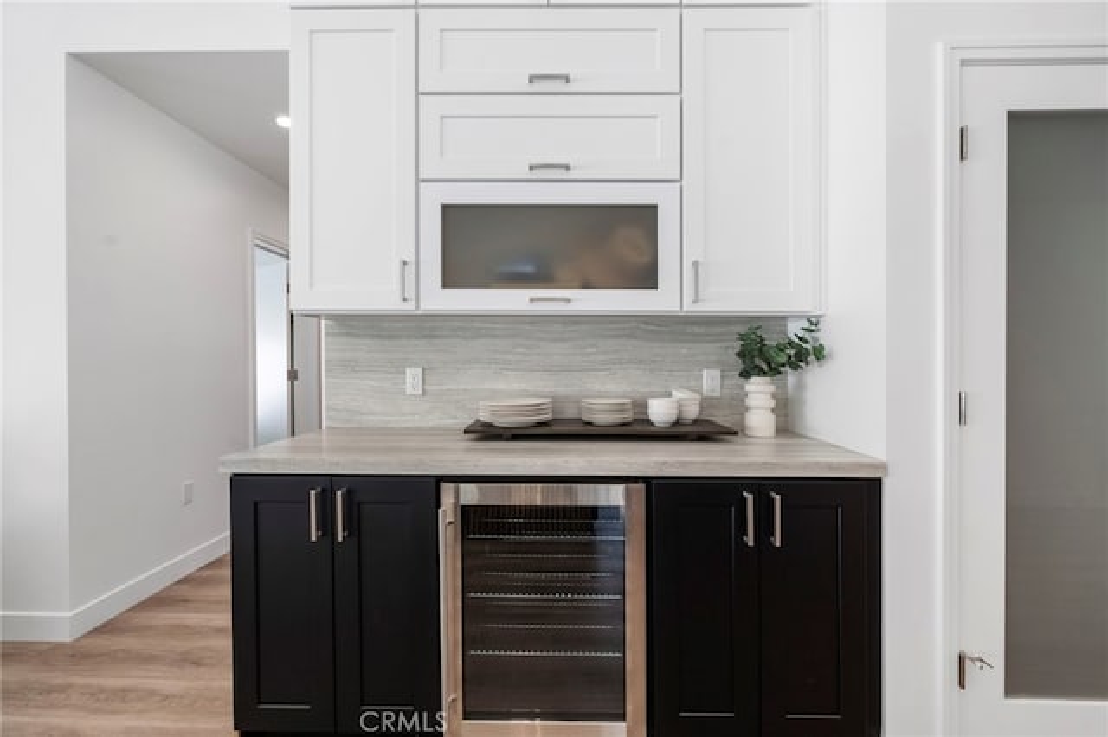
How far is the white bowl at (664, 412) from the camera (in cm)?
196.6
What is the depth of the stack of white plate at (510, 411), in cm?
196.8
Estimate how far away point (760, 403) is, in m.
2.050
